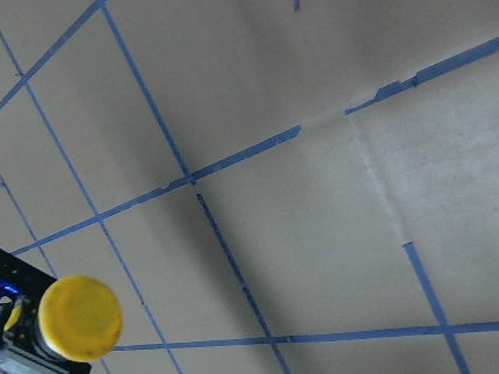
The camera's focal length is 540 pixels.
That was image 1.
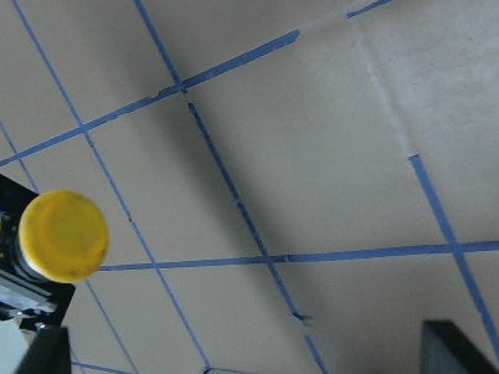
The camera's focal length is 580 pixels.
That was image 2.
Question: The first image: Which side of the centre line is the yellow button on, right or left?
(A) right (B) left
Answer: B

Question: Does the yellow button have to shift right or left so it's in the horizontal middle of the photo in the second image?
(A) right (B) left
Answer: A

